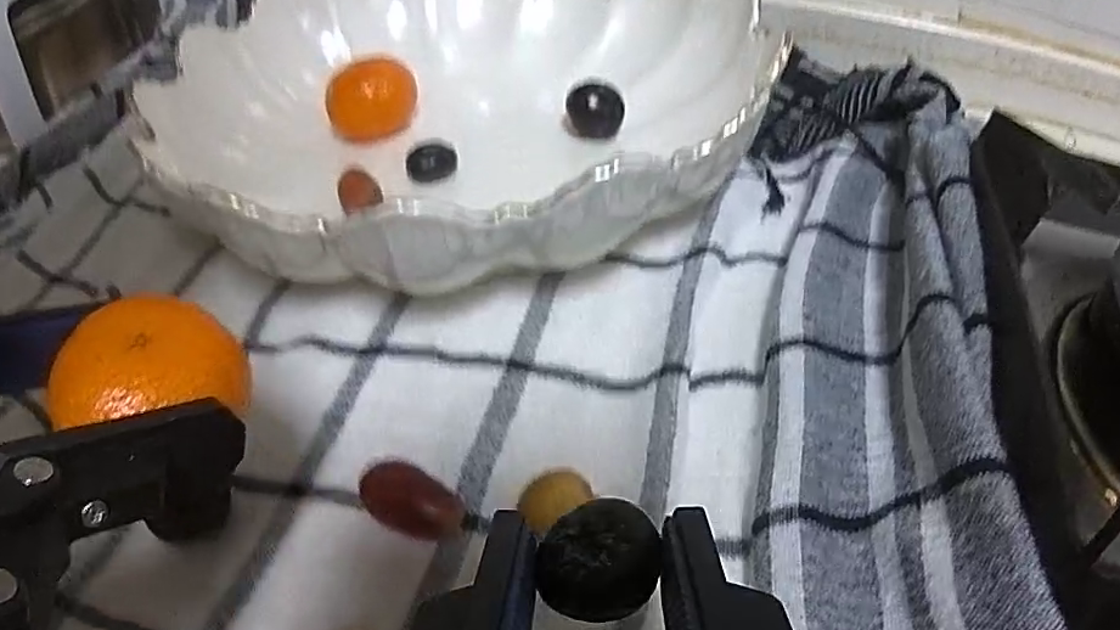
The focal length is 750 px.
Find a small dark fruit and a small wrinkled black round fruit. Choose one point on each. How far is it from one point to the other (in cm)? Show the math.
Small dark fruit: at (427, 163), depth ~ 30.8 cm
Small wrinkled black round fruit: at (596, 569), depth ~ 11.6 cm
Offset across the image ~ 13.0 cm
Depth offset = 30.8 - 11.6 = 19.2 cm
Distance = sqrt(offset across the image**2 + depth offset**2) = sqrt(13.0**2 + 19.2**2) = 23.2 cm
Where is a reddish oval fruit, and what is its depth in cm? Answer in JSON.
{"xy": [393, 488], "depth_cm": 19.9}
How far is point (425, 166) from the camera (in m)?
0.308
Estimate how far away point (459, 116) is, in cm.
35.9
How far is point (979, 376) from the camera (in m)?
0.190
